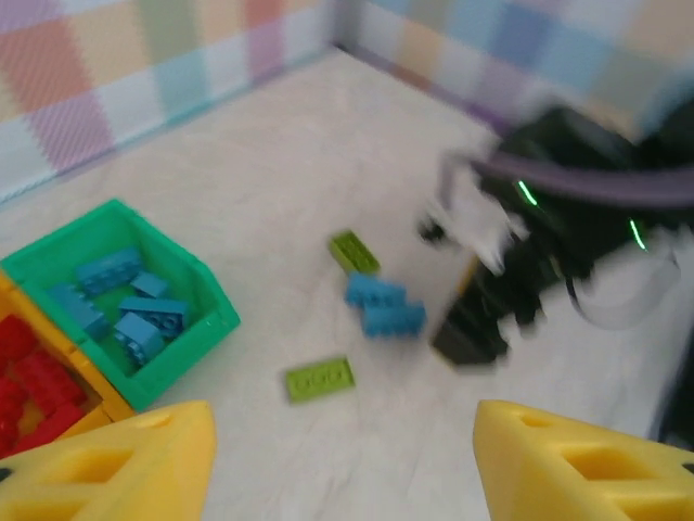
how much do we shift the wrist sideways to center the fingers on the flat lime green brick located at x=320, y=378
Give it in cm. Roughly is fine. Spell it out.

left: two centimetres

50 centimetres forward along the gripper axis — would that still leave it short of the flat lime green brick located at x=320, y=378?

no

